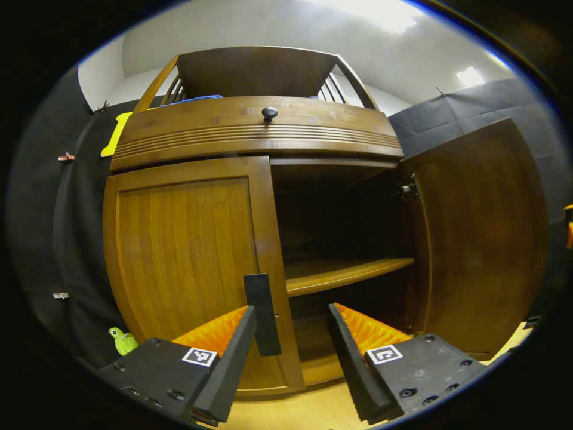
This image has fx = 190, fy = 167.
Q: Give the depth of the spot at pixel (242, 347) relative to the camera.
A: 0.094 meters
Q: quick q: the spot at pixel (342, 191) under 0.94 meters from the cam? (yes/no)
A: yes
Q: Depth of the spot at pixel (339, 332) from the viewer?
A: 0.098 meters
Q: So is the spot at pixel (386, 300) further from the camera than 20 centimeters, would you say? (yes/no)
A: yes
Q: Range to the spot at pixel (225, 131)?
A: 0.272 meters
